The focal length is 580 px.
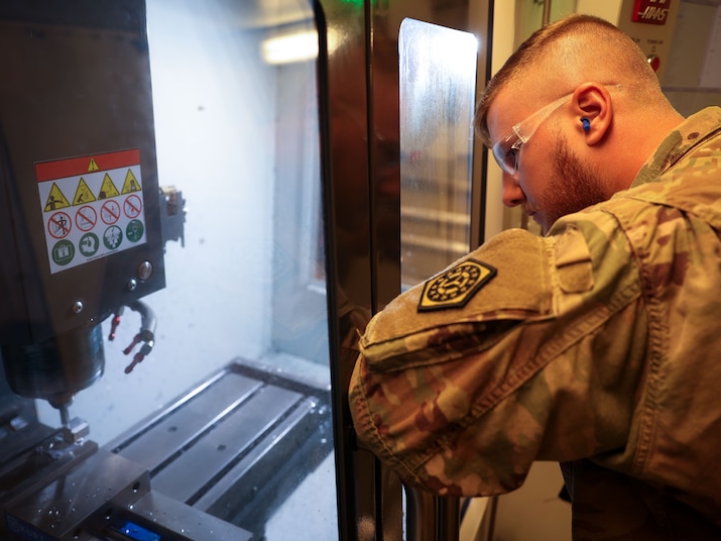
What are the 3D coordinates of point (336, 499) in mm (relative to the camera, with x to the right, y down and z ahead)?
(-43, 408, 1046)

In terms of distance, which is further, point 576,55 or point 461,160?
point 461,160

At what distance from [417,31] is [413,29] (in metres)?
0.02

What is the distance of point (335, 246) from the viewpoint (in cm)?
85

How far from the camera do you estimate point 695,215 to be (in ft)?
1.95

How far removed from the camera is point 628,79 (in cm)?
91

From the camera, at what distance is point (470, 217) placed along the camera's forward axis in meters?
1.46

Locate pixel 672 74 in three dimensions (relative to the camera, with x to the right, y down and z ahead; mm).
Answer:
(911, -573, 1692)

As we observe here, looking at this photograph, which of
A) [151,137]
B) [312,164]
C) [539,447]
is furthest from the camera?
[312,164]

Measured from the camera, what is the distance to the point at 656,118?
87 centimetres

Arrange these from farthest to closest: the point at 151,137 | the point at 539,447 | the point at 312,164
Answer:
1. the point at 312,164
2. the point at 151,137
3. the point at 539,447

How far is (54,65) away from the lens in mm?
735

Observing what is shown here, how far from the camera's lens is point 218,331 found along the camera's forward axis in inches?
56.9

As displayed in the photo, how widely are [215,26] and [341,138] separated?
460 millimetres

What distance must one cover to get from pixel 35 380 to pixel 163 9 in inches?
25.6

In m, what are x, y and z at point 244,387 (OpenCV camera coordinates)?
(-0.28, 0.28, 1.42)

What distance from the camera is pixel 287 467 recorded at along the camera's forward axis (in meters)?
1.23

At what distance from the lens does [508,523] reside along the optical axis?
5.59 feet

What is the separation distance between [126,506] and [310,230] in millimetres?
557

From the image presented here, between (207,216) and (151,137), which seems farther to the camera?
(207,216)

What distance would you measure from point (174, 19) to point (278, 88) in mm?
215

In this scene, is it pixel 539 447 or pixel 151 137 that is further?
pixel 151 137

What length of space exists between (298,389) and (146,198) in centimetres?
63
